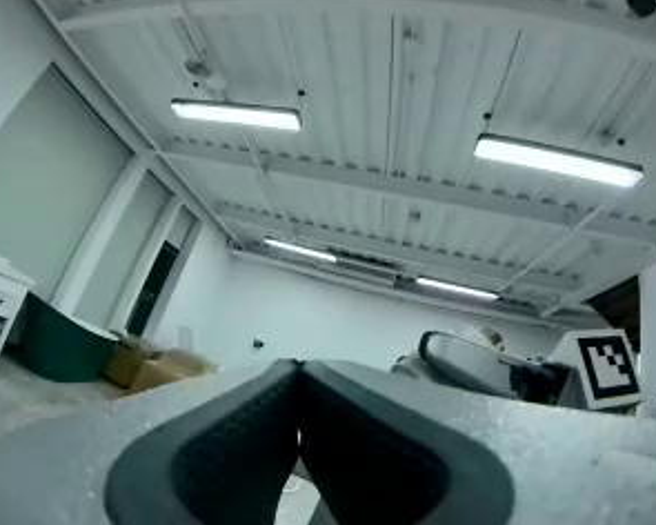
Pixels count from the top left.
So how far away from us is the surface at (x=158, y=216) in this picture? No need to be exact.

About 4.6 m

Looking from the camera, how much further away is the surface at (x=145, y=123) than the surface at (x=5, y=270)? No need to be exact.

About 1.3 m

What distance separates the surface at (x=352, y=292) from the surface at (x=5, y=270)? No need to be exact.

About 4.9 m

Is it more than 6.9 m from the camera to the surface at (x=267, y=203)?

No

